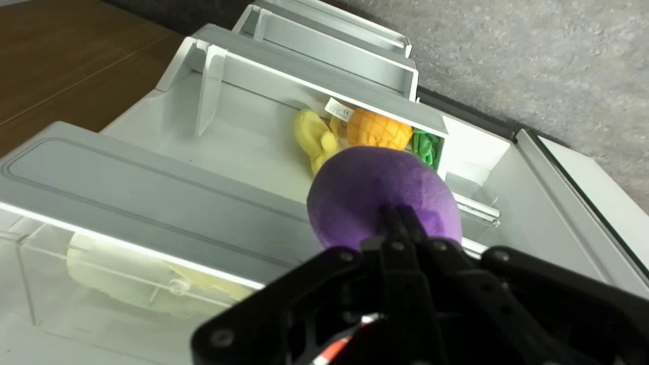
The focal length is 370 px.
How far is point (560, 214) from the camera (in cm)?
99.4
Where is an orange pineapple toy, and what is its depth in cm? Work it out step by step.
Pixel: (377, 131)
Endpoints: (347, 124), (407, 144)
Size in the image = sqrt((407 - 347)^2 + (144 - 124)^2) = 63 px
Actual size: about 9.6 cm
Distance = focal length * actual size / size in the image = 370 * 9.6 / 63 = 56.4 cm
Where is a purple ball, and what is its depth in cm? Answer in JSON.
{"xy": [372, 176], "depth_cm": 17.4}
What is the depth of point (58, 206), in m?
0.226
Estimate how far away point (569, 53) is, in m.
1.287
